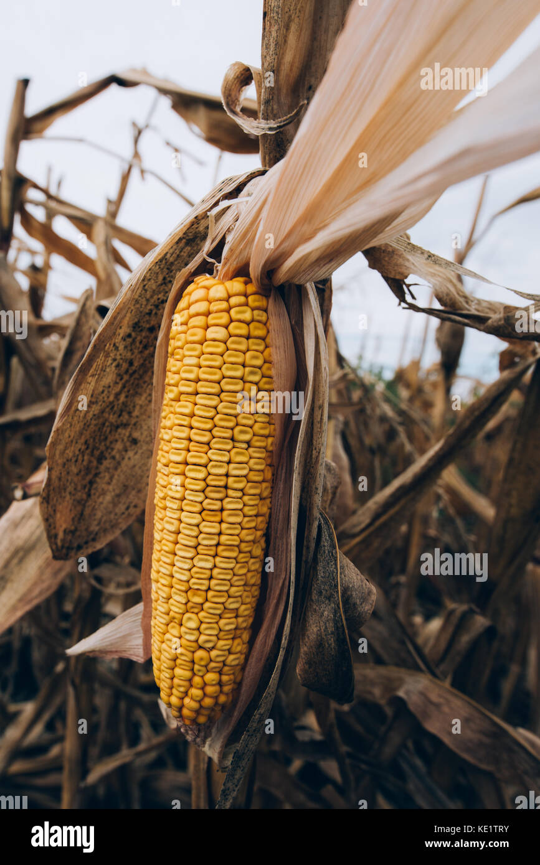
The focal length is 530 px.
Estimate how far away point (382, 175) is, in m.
0.18
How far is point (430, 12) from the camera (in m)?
0.16
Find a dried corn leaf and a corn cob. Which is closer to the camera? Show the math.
Dried corn leaf: at (180, 104), depth ~ 35.5 cm
Corn cob: at (210, 497), depth ~ 21.1 cm
Compare the depths: 21.1 < 35.5
Closer: corn cob
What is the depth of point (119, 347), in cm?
25.8
